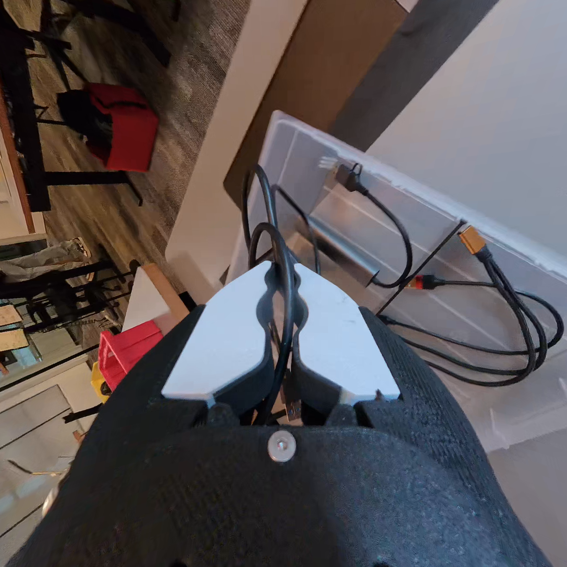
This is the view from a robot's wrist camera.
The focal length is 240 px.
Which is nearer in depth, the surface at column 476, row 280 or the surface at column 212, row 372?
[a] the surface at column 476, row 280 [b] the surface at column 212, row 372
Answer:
[b]
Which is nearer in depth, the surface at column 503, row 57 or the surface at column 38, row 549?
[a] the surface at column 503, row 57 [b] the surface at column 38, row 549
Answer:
[b]
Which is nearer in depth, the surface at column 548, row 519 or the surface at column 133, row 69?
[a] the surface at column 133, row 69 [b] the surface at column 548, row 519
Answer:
[b]
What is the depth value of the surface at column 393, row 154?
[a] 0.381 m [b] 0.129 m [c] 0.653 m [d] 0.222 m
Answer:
[d]
